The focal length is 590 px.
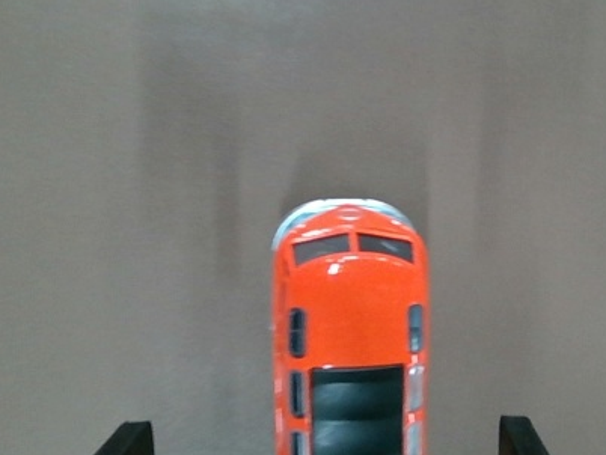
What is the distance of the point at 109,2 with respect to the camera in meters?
0.20

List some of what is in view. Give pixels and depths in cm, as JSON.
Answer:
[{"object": "orange bus", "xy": [351, 369], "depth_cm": 16.7}]

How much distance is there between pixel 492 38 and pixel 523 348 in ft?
0.39

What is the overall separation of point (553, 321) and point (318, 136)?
11.5cm

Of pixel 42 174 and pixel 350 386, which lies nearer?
pixel 350 386

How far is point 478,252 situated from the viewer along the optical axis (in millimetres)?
215

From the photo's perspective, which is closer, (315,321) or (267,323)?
(315,321)

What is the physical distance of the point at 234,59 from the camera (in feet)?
0.67

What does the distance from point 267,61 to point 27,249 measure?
106 mm

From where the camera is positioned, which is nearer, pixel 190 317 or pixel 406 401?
pixel 406 401

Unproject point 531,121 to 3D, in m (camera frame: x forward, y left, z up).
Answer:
(0.208, -0.085, 0.039)

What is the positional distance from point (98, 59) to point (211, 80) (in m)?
0.04

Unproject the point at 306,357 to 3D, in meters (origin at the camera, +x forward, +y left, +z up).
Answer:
(0.168, -0.001, -0.037)

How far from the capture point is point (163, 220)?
8.37 inches

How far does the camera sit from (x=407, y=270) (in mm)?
169

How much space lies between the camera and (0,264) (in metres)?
0.21

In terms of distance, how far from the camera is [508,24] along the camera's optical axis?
20.3 cm

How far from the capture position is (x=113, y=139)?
20.9cm
